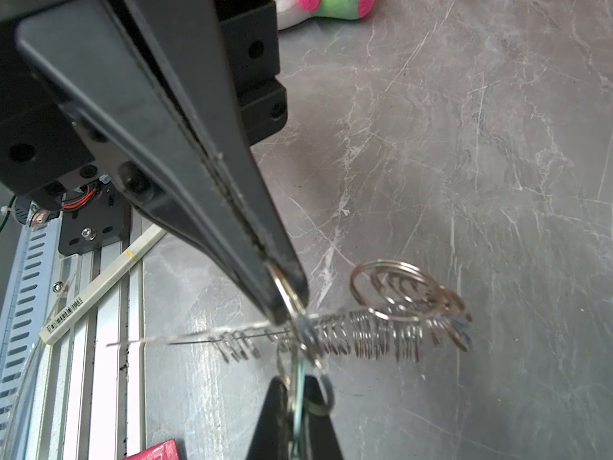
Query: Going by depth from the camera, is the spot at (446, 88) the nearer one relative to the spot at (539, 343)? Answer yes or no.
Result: No.
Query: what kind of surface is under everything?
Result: a grey, marbled-looking tabletop
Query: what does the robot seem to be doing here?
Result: it seems to be gripping or handling a coiled metal wire object.
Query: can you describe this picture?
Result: a dark gripper is at a shiny metal wire piece with lots of little coils and a bigger loop, over a grey marbled surface with metal rails off to the left.
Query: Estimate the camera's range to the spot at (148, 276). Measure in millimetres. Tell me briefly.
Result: Estimated at 297mm.
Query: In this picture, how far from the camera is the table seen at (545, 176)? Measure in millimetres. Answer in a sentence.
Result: I'd estimate 294mm.
